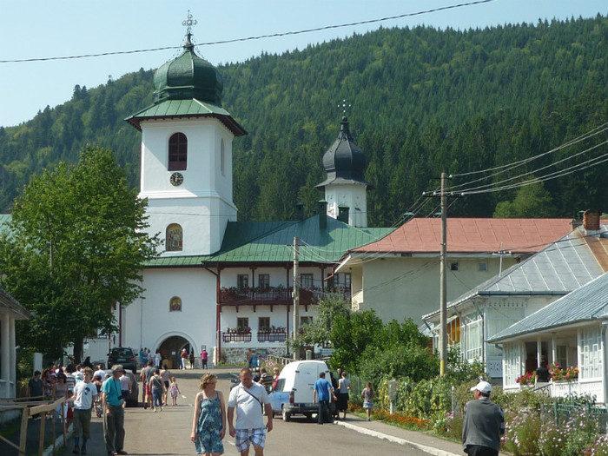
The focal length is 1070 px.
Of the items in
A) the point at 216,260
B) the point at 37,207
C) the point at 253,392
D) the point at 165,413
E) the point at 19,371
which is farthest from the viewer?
the point at 216,260

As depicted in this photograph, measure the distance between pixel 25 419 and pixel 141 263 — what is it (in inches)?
1498

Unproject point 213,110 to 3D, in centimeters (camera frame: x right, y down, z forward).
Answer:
(-564, -729, 6644)

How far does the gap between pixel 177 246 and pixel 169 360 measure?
7.35 metres

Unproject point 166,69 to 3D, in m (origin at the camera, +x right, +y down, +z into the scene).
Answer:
(-8.80, -10.10, 68.31)

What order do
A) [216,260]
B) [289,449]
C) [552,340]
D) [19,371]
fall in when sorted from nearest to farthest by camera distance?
[289,449], [552,340], [19,371], [216,260]

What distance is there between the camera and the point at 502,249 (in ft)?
159

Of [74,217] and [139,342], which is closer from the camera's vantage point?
[74,217]

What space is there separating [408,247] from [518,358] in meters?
21.0

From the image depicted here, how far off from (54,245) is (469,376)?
25982 mm

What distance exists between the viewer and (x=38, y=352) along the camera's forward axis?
40844 mm

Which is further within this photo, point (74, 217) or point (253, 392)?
point (74, 217)

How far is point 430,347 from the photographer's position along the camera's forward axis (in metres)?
46.0

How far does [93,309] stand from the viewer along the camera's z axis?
44156mm

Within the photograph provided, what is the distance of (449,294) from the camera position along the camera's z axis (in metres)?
50.2

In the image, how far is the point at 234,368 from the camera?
6116cm

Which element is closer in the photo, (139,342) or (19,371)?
(19,371)

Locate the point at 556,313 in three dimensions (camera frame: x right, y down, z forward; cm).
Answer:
(609, 206, 2581)

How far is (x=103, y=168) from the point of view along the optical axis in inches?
2073

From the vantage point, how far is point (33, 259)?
1687 inches

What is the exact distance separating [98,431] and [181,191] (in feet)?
141

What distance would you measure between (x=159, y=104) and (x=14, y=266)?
2757 centimetres

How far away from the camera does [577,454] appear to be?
17266 millimetres
